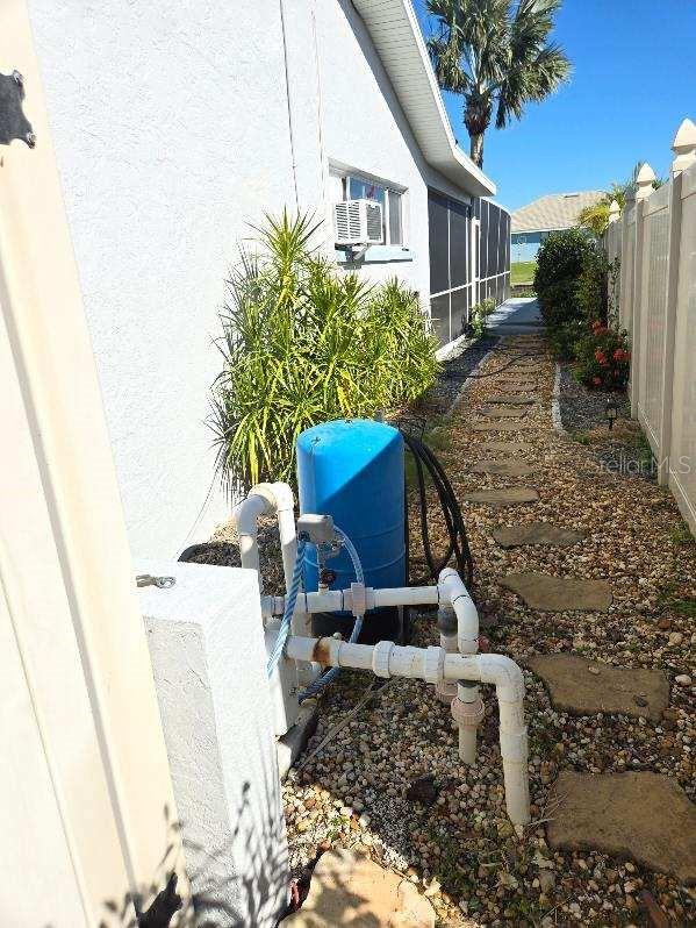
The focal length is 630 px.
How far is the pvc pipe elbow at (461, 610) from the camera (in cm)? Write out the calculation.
Opposite edges: (440, 572), (477, 652)
Actual span ≈ 33.7 cm
Apparent span = √((477 - 440)² + (652 - 572)²) = 88 px
Distance from the camera = focal length × actual span / apparent span = 630 × 33.7 / 88 = 241.3 cm
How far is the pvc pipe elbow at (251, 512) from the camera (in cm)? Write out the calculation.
Opposite edges: (260, 495), (237, 537)
Actual span ≈ 20.6 cm
Apparent span = √((260 - 237)² + (537 - 495)²) = 48 px
Distance from the camera = focal length × actual span / apparent span = 630 × 20.6 / 48 = 270.4 cm
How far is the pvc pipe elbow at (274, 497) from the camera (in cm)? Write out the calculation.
Opposite edges: (248, 495), (293, 494)
Actual span ≈ 20.4 cm
Apparent span = √((293 - 248)² + (495 - 494)²) = 45 px
Distance from the camera = focal length × actual span / apparent span = 630 × 20.4 / 45 = 285.6 cm
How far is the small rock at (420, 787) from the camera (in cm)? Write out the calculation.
Opposite edges: (406, 791), (439, 790)
Actual span ≈ 13.4 cm
Apparent span = √((439 - 406)² + (791 - 790)²) = 33 px
Distance from the camera = focal length × actual span / apparent span = 630 × 13.4 / 33 = 255.8 cm
